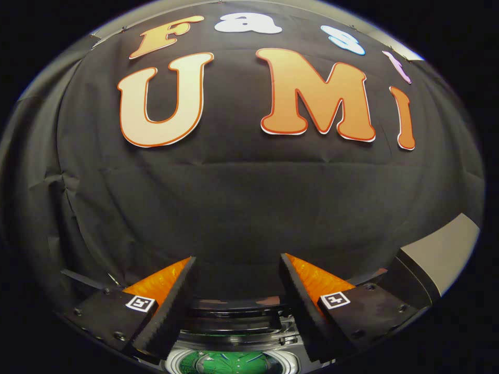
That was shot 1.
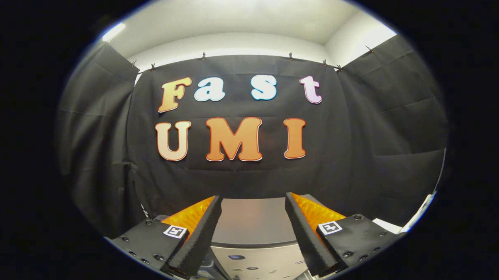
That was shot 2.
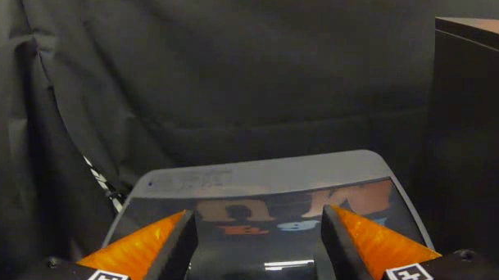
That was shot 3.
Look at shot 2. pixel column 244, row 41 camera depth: 1247 mm
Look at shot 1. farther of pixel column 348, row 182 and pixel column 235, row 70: pixel column 348, row 182
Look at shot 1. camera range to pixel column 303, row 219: 493 mm
